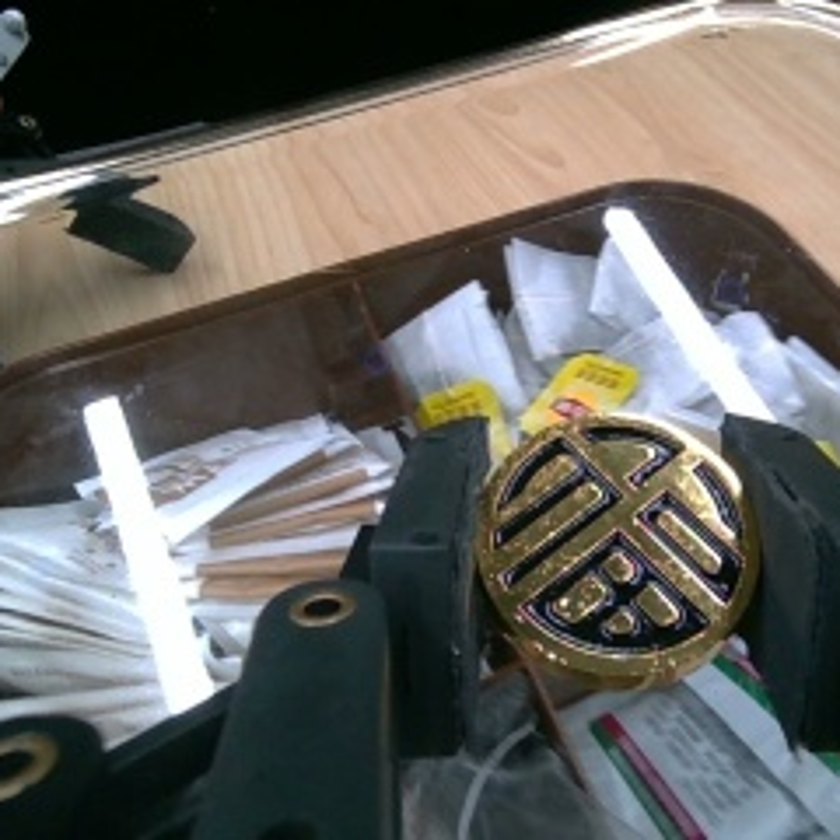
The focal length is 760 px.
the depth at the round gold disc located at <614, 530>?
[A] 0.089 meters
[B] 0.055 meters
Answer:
A
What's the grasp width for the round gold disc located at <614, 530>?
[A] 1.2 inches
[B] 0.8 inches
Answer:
A
